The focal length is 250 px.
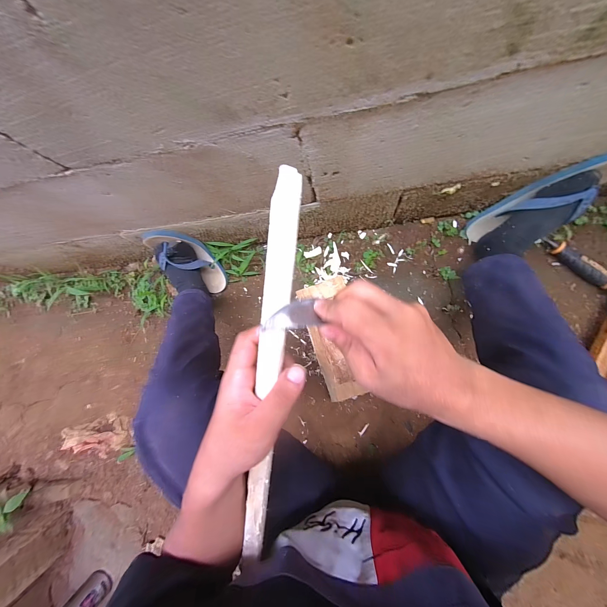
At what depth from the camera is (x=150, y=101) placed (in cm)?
23.7

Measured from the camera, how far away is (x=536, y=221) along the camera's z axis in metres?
0.470

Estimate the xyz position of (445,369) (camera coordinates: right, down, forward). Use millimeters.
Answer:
(107, 50, 193)

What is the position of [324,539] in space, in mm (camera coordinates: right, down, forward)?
(25, 275, 297)

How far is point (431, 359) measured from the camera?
0.187 meters

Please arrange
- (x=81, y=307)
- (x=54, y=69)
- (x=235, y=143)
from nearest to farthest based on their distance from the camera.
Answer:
(x=54, y=69) → (x=235, y=143) → (x=81, y=307)

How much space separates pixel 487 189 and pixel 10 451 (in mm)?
1431

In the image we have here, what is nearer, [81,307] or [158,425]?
[158,425]

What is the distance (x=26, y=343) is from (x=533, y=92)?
140.2cm

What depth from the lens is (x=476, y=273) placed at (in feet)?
1.586

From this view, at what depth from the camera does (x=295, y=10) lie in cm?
17.7

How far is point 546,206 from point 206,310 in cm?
66.1

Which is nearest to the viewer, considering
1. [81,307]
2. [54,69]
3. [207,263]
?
[54,69]

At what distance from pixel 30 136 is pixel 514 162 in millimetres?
630

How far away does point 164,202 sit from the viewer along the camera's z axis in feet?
1.449

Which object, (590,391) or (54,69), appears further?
(590,391)

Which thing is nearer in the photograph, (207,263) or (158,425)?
(158,425)

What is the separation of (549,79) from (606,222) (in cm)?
50.2

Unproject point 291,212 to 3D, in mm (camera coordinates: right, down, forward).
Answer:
(-9, -69, 193)

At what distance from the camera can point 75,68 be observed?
205 millimetres

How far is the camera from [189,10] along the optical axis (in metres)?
0.173

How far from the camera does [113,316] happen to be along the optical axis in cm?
82.4

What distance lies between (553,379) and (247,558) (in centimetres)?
37.9
